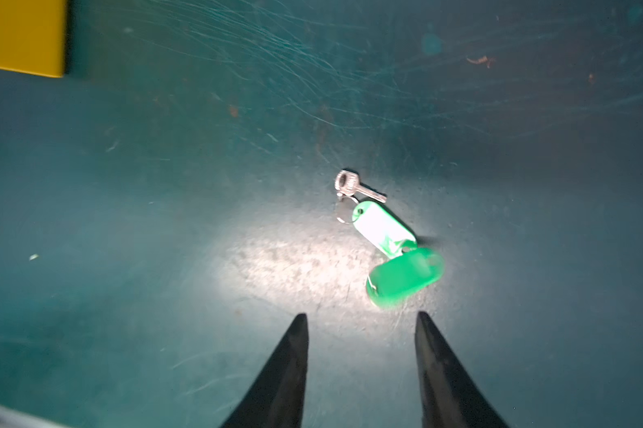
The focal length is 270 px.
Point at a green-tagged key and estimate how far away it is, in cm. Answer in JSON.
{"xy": [375, 223], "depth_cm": 18.7}
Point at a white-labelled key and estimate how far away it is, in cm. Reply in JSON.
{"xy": [349, 186], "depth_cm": 18.8}
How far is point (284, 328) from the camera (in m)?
0.209
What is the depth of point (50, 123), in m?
0.227
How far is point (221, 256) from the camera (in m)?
0.212
